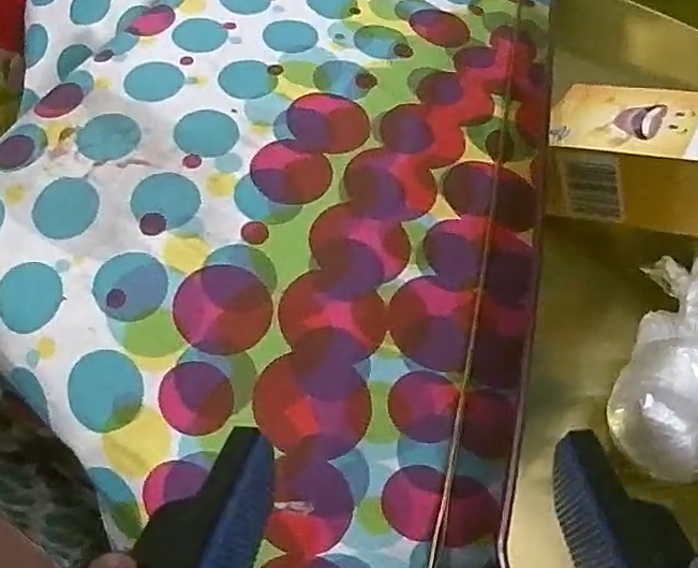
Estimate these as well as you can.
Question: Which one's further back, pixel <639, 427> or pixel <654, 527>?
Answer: pixel <639, 427>

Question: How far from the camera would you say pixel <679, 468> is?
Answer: 6.1 in

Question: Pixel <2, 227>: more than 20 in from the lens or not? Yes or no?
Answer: no

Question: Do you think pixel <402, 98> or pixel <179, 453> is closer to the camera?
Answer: pixel <179, 453>

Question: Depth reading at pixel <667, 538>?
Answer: 3.1 in

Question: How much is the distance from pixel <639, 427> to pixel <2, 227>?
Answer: 8.1 in

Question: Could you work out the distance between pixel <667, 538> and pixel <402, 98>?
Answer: 8.4 in

